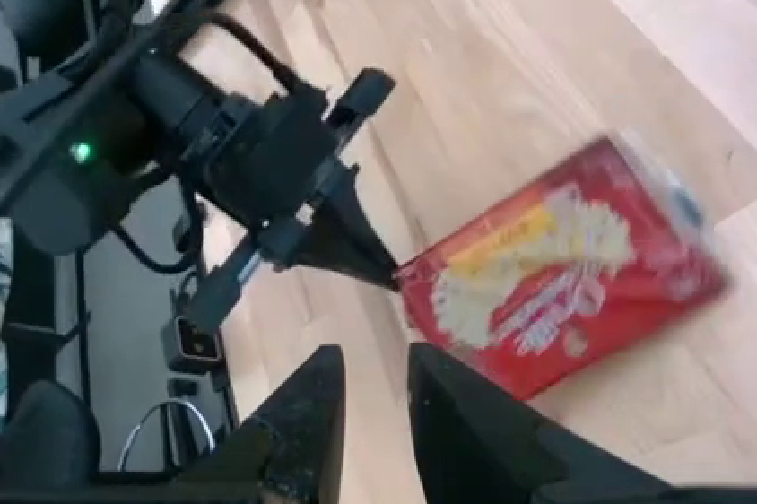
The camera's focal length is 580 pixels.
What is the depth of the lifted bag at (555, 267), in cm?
31.3
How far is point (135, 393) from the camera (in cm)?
203.8
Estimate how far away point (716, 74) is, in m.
0.325
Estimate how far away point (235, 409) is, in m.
0.523
